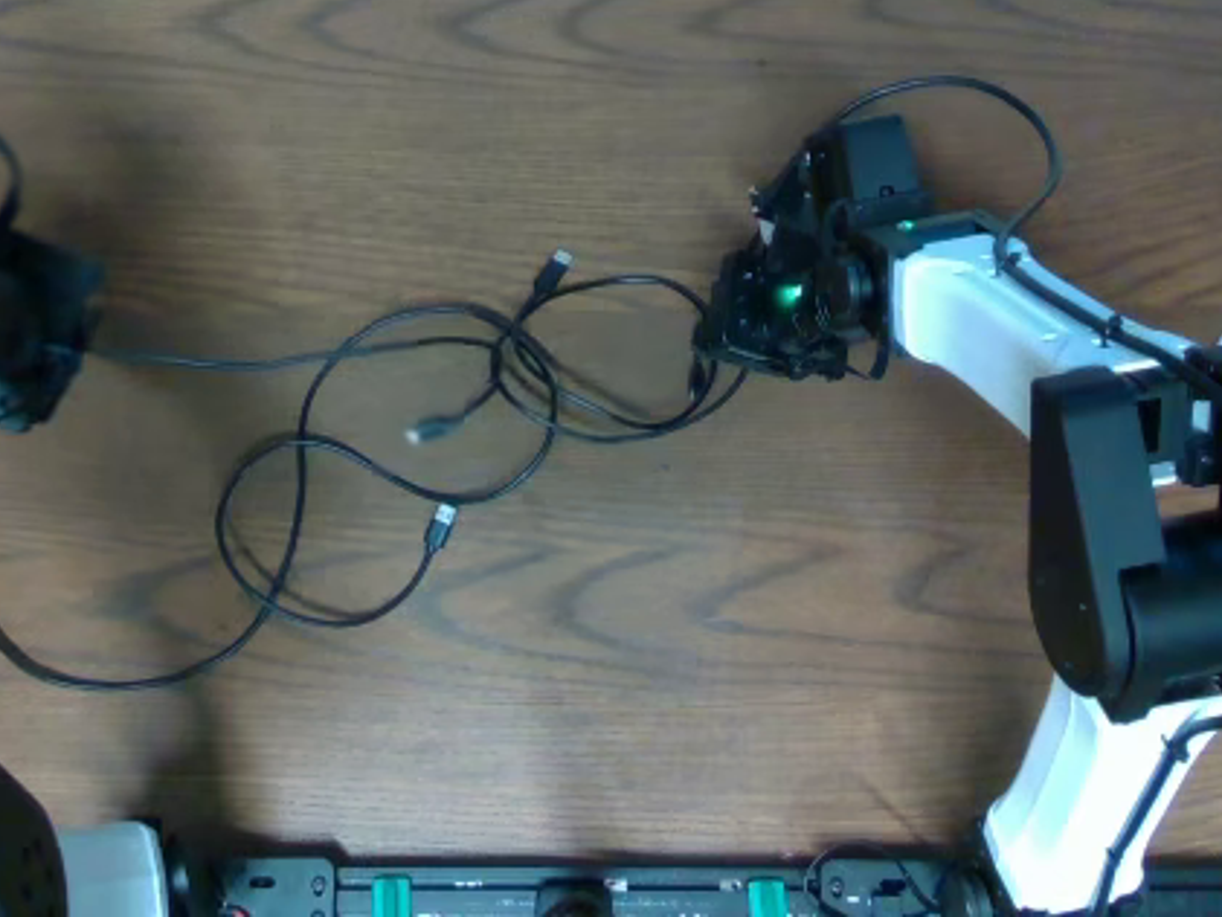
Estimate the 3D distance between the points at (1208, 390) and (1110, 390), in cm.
5.6
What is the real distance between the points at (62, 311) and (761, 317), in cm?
43.2
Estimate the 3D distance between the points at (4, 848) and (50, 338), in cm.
32.7
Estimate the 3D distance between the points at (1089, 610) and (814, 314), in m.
0.340
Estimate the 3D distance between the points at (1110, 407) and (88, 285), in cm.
50.2
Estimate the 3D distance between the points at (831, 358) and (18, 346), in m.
0.516
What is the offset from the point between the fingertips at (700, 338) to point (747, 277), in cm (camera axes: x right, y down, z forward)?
1.2, -3.5, -10.0
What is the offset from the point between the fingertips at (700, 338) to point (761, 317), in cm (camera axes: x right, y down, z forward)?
2.1, -0.9, -10.4
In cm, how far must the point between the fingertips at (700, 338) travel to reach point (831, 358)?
10.7
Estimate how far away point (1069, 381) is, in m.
0.511
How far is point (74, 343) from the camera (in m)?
0.740
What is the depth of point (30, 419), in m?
0.724
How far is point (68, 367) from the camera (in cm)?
73.5
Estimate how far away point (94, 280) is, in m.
0.718
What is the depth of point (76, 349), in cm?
73.5
